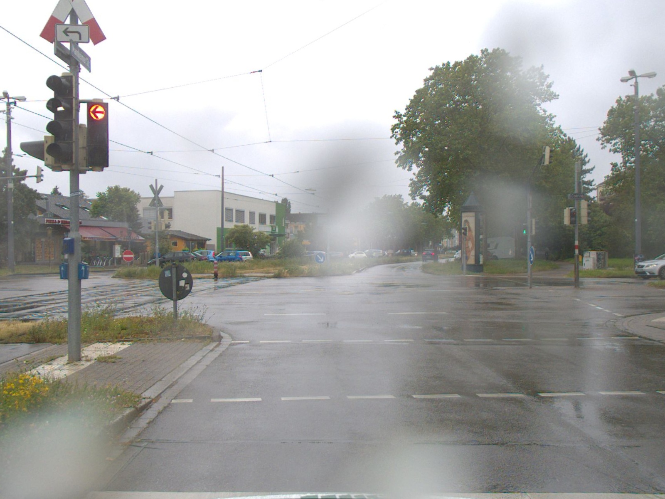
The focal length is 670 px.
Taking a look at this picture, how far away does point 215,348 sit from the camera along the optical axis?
9968 millimetres

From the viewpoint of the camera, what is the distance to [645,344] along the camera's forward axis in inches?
428

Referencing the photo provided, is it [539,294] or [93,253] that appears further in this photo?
[93,253]

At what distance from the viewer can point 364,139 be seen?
30.5m

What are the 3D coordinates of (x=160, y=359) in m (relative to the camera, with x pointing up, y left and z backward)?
(-1.39, 2.28, -8.86)

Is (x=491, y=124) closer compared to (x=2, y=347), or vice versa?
(x=2, y=347)

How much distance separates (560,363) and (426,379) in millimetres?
2298

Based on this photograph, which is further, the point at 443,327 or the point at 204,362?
the point at 443,327

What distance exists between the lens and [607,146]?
4193 centimetres

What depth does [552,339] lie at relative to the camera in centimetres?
1131

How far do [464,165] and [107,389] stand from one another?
4532 centimetres

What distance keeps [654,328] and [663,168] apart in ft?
103

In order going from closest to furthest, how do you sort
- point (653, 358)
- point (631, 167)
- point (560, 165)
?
point (653, 358) → point (631, 167) → point (560, 165)

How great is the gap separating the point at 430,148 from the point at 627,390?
4420 cm

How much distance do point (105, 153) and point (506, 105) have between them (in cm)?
4570

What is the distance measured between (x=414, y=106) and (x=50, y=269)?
31.2 meters

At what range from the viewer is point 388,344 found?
34.5ft

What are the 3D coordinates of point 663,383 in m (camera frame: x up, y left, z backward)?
(-1.49, -3.87, -7.94)

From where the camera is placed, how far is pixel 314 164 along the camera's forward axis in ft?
118

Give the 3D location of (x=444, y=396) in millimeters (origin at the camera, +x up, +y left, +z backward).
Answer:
(-1463, -1163, -7029)

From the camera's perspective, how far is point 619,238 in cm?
6835

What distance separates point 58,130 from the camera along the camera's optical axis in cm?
847

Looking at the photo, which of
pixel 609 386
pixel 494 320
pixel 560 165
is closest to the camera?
pixel 609 386
